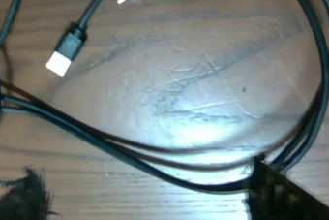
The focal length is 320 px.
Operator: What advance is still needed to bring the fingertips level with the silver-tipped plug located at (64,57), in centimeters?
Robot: approx. 13.0 centimeters
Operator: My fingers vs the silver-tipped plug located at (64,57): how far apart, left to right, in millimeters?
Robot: 51 millimeters left
